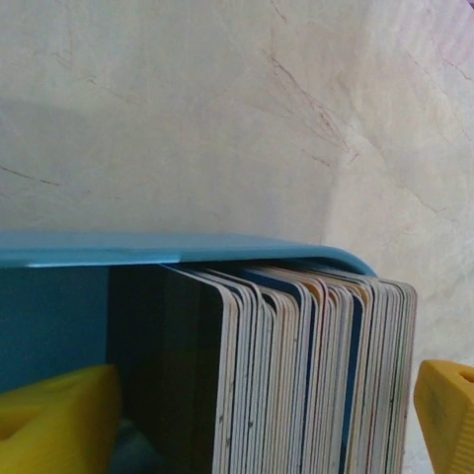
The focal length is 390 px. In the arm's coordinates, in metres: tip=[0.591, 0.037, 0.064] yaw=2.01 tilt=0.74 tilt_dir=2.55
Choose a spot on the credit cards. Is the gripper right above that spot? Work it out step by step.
Credit cards: pixel (296, 365)
Going straight down, the gripper lands at: (268, 384)
Error right in the picture ≈ -0.010 m, ignoring height (the point only appears right of the landing spot because of the viewpoint)
Error up in the picture ≈ 0.015 m
Picture right, in the arm's axes = (cos(yaw), sin(yaw)) = (cos(2.01), sin(2.01)) = (-0.425, 0.905)
Picture up, in the arm's axes = (-sin(yaw), cos(yaw)) = (-0.905, -0.425)
Move = error right × picture right + error up × picture up = -0.010 × (-0.425, 0.905) + 0.015 × (-0.905, -0.425) = (-0.009, -0.015) m
Goal = tip + move = (0.591, 0.037) + (-0.009, -0.015) = (0.582, 0.022) m
Distance to move = √((-0.009)² + (-0.015)²) = 0.017 m
Lined up (within 0.02 m)? 0.017 < 0.02, so yes
